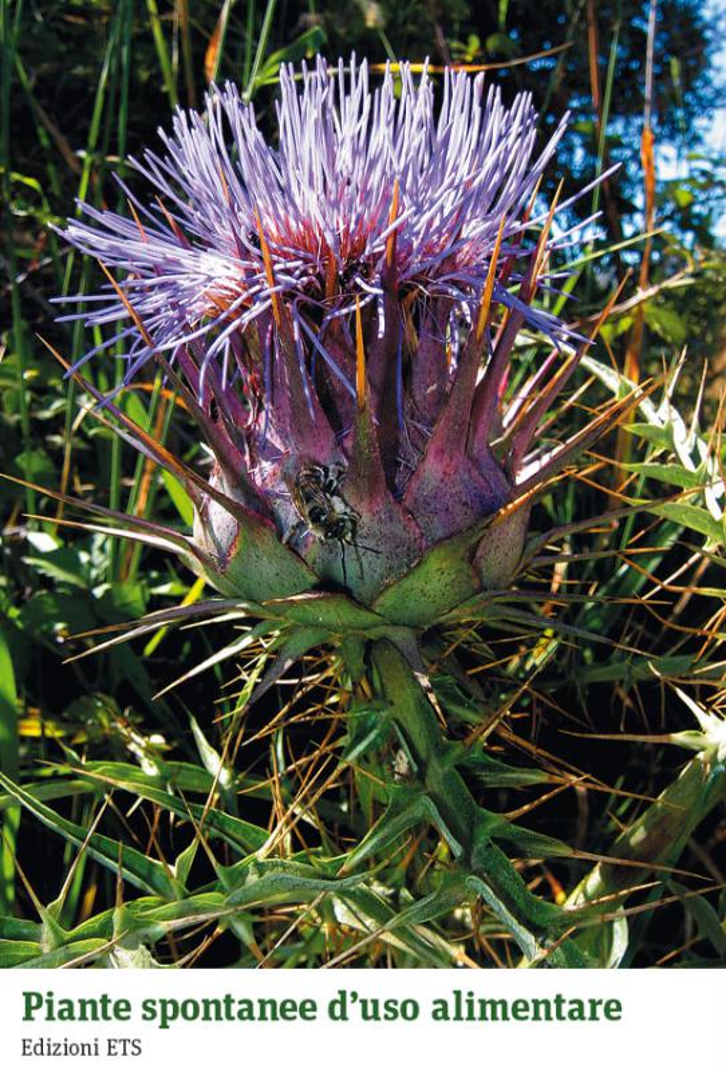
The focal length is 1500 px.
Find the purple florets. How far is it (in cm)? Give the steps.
Location: (319, 208)
Edge pixels: (86, 252), (556, 144)
Apparent size = √((556 - 86)² + (252 - 144)²) = 482 px
Real size ≈ 5.8 cm
Depth = focal length × real size / apparent size = 1500 × 5.8 / 482 = 18.0 cm
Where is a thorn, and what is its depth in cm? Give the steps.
Location: (489, 283)
Edge pixels: (477, 341), (504, 216)
Apparent size = √((504 - 477)² + (341 - 216)²) = 128 px
Real size ≈ 1.4 cm
Depth = focal length × real size / apparent size = 1500 × 1.4 / 128 = 16.4 cm
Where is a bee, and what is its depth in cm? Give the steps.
Location: (326, 507)
Edge pixels: (307, 465), (347, 583)
Apparent size = √((347 - 307)² + (583 - 465)²) = 125 px
Real size ≈ 1.4 cm
Depth = focal length × real size / apparent size = 1500 × 1.4 / 125 = 16.8 cm
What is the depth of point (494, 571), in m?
0.174
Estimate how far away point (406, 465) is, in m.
0.176
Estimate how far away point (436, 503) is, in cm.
17.1
